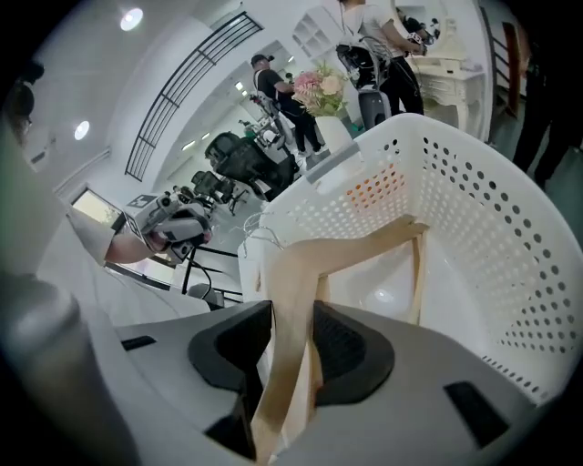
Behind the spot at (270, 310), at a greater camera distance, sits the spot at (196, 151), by 370 centimetres.
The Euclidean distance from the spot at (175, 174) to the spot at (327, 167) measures 610 centimetres.
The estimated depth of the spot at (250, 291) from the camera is 47 centimetres.
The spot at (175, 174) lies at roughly 388 centimetres from the camera.
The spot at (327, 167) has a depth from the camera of 17 centimetres.
